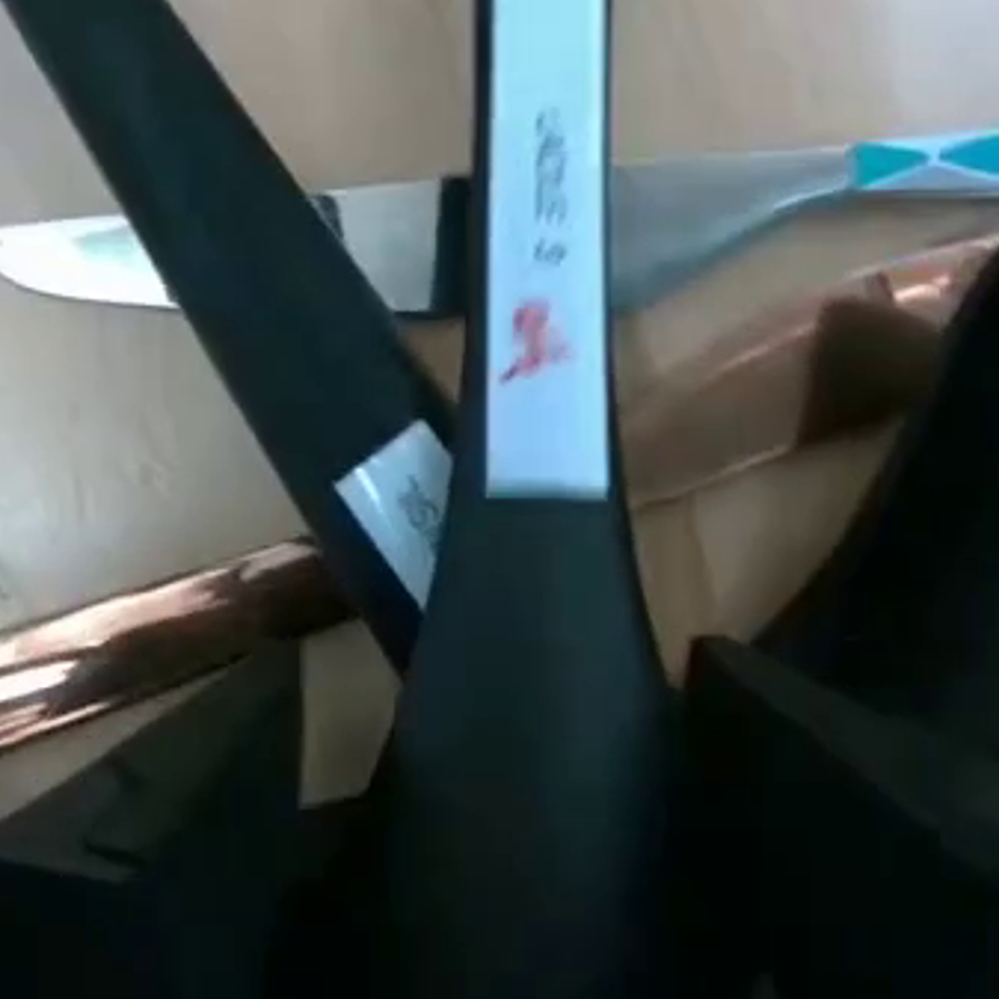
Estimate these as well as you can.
Query: I'm aiming for the black utensil handle located at (342, 404): left or right from here?
Result: Left
Query: Check the wrist cam and decide if the hand goes up or down to aim at the black utensil handle located at (342, 404).
Result: Up
